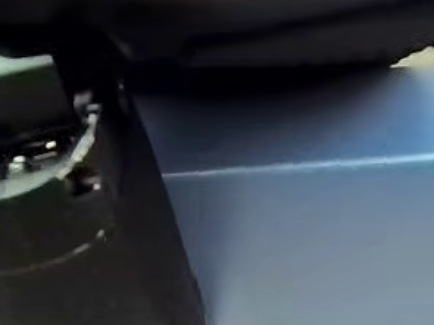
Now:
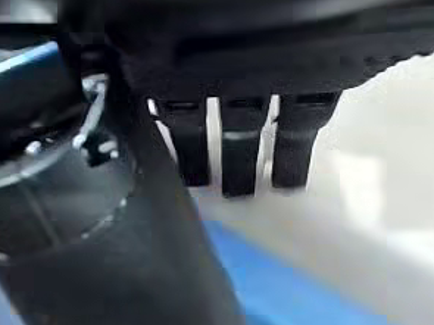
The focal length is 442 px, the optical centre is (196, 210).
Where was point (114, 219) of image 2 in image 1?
moved
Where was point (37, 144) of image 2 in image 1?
moved
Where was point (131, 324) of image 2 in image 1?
on the gripper
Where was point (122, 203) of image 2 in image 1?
moved
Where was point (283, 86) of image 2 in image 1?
on the gripper
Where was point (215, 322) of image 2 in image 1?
on the gripper
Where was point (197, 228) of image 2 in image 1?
on the gripper
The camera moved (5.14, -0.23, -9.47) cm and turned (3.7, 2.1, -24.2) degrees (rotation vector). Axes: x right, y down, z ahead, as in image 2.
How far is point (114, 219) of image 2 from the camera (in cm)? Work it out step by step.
In image 1: it moved, so can't triangulate
Estimated depth ≈ 6.1 cm
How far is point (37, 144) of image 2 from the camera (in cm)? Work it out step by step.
In image 1: it moved, so can't triangulate
Estimated depth ≈ 5.8 cm
